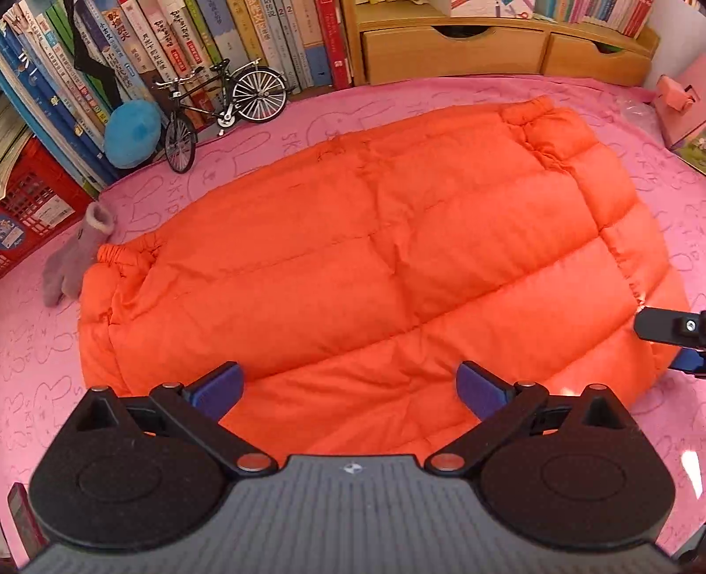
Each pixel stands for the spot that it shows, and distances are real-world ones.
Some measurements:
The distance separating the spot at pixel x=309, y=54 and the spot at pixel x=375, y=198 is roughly 0.251 m.
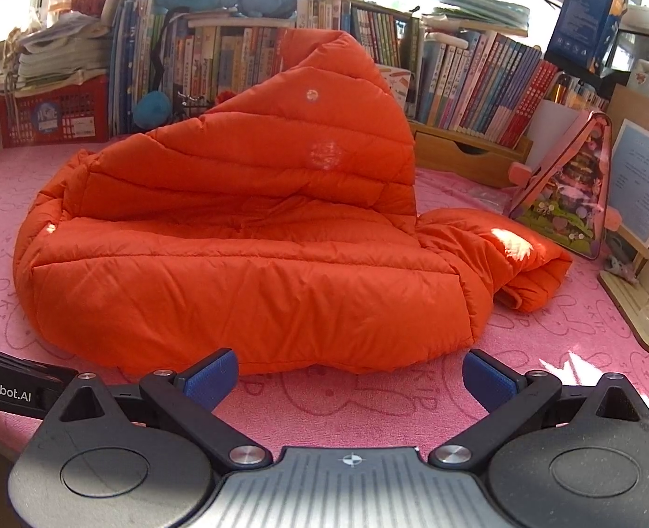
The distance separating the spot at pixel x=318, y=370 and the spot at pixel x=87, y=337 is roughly 0.176 m.
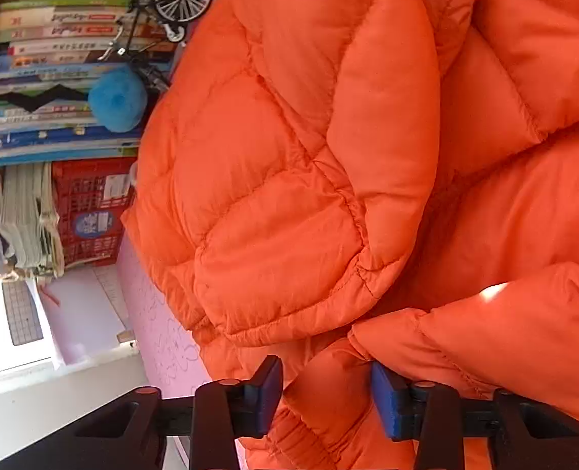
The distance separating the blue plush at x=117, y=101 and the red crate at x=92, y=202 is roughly 0.233 m.
